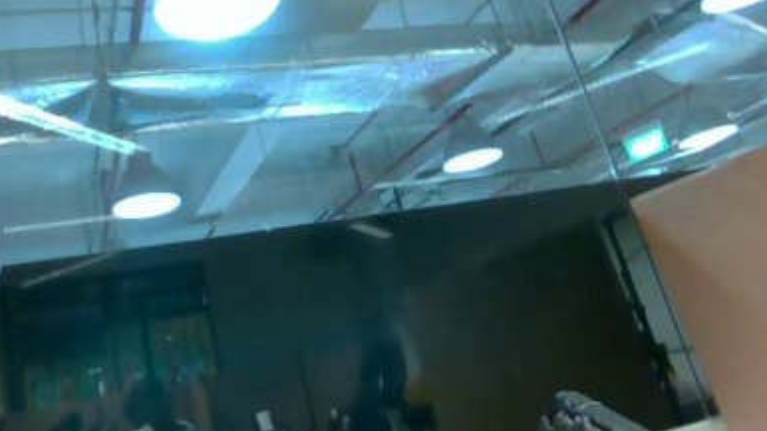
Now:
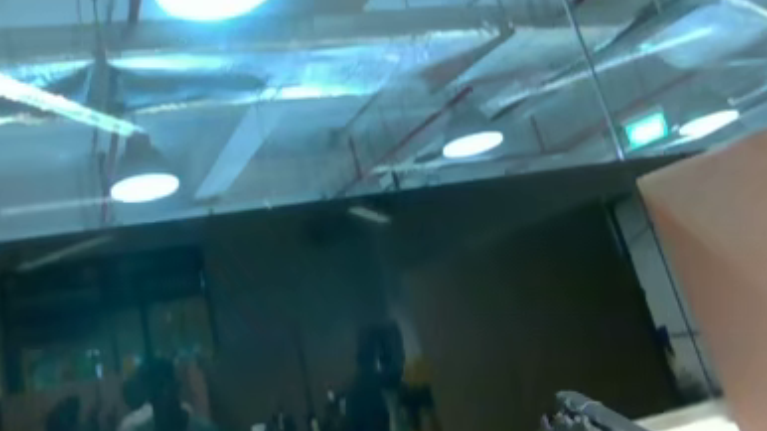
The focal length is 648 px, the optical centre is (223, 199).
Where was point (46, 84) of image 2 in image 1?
[48, 104]
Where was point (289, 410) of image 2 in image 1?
[291, 427]
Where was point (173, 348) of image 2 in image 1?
[175, 365]
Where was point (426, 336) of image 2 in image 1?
[426, 354]
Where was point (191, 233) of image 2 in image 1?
[193, 252]
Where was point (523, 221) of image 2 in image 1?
[521, 238]
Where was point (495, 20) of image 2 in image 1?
[493, 38]
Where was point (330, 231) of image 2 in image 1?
[332, 247]
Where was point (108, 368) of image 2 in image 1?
[110, 385]
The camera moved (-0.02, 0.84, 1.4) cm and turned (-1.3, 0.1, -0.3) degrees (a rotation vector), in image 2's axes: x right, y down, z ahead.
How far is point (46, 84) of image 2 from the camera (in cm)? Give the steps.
In image 1: (48, 104)
Lens distortion: small
With the camera's turn undone = (48, 104) rotated by (1.3, -0.1, 0.3) degrees = (47, 88)
Parallax in y = 88 - 84 = 4 px, too small to triangulate
Depth by eye ≈ 142.4 cm
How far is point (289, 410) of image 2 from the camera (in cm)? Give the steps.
In image 1: (291, 427)
Lens distortion: small
With the camera's turn undone = (291, 427) rotated by (1.3, -0.1, 0.3) degrees = (288, 411)
Parallax in x = 288 - 289 = -1 px, too small to triangulate
Depth by eye ≈ 91.8 cm
